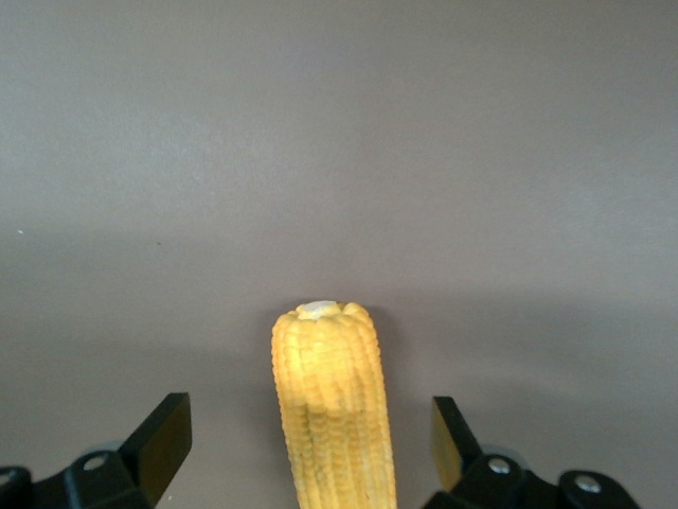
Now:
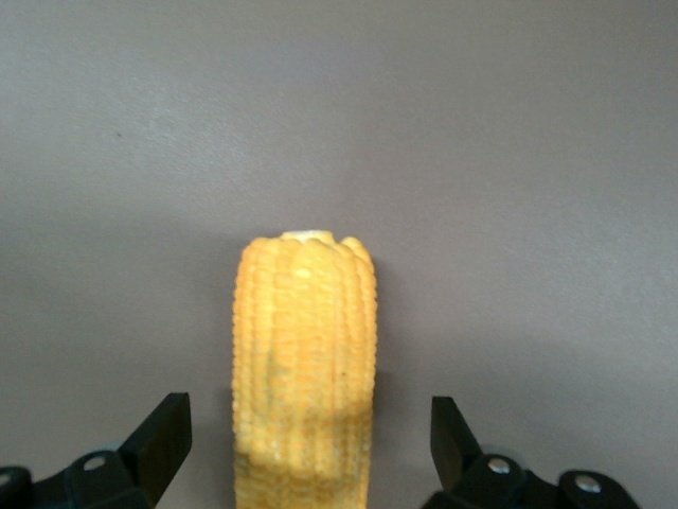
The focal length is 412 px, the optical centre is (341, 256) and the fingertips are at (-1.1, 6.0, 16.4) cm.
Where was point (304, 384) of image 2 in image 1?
[333, 423]
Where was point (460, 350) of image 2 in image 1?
[452, 367]
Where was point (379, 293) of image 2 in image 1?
[380, 339]
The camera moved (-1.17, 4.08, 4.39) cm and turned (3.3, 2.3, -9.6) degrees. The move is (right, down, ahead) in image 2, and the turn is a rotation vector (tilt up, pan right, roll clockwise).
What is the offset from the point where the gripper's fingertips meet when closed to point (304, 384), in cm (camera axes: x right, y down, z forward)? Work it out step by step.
Same point in image 1: (333, 423)
Lens distortion: small
With the camera's turn undone = (333, 423) rotated by (-3.3, -2.3, 9.6) degrees = (286, 447)
Shift in y = 447 - 384 = 63 px
Pixels from centre = 447 - 256 = 191 px
Depth = (focal length * move down - pixels from centre * move ahead) / shift = (412 * 4.08 - 191 * 4.39) / 63 = (1680.96 - 838.49) / 63 = 842.47 / 63 = 13.4 cm
Right of the camera = (x - centre x) * depth / focal length = (304 - 341) * 13.4 / 412 = -1.2 cm
Down from the camera = (y - centre y) * depth / focal length = (384 - 256) * 13.4 / 412 = 4.2 cm
Offset = (right, down, depth) - fingertips = (-1.2, 4.2, 13.4) - (-1.1, 6.0, 16.4) = (-0.1, -1.8, -3.0) cm
Between the fingers? no
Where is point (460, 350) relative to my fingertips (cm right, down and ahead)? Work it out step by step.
Same point in image 1: (452, 367)
Lens distortion: small
With the camera's turn undone = (452, 367) rotated by (-3.3, -2.3, 9.6) degrees = (414, 408)
Shift in y = 408 - 350 = 58 px
Pixels from centre = 408 - 256 = 152 px
Depth = (focal length * move down - pixels from centre * move ahead) / shift = (412 * 4.08 - 152 * 4.39) / 58 = (1680.96 - 667.28) / 58 = 1013.68 / 58 = 17.5 cm
Right of the camera = (x - centre x) * depth / focal length = (460 - 341) * 17.5 / 412 = 5.1 cm
Down from the camera = (y - centre y) * depth / focal length = (350 - 256) * 17.5 / 412 = 4.0 cm
Offset = (right, down, depth) - fingertips = (5.1, 4.0, 17.5) - (-1.1, 6.0, 16.4) = (6.2, -2.0, 1.1) cm
Between the fingers? no
